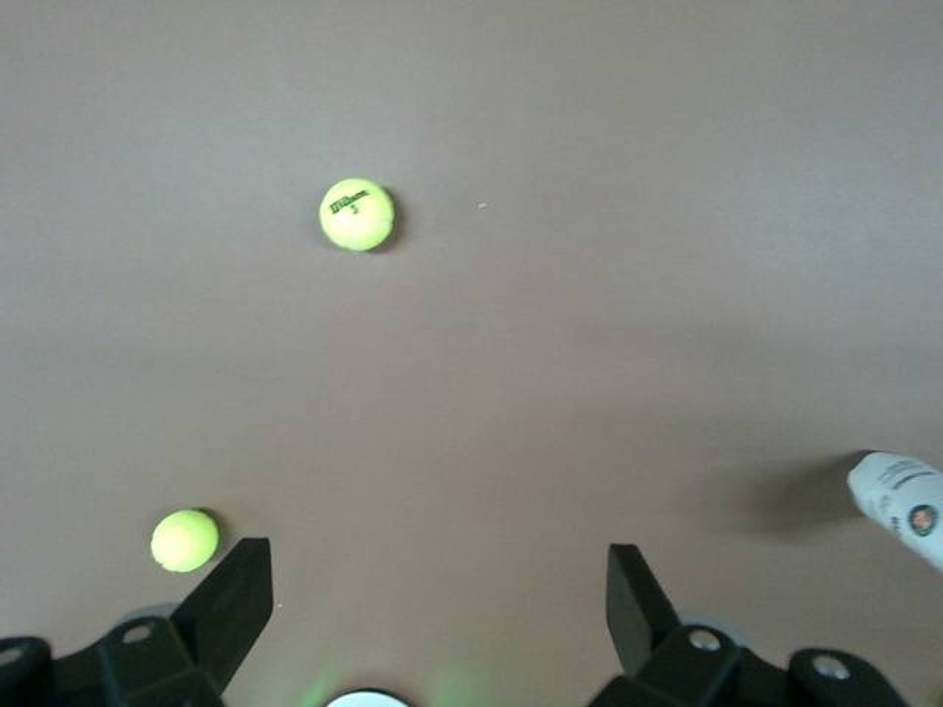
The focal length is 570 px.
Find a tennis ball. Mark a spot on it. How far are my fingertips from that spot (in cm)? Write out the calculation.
Where the fingertips would meet: pixel (440, 575), depth ≈ 16.4 cm
Tennis ball: pixel (355, 212), depth ≈ 54.0 cm
Ahead = object depth - fingertip depth = 54.0 - 16.4 = 37.6 cm
Right of the fingertips ≈ -10.4 cm
Down from the fingertips ≈ -20.2 cm
Total distance = √(ahead² + right² + down²) = √(37.6² + (-10.4)² + (-20.2)²) = 43.9 cm
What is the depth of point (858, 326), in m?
0.579
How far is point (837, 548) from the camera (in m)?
0.625
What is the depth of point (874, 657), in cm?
64.5
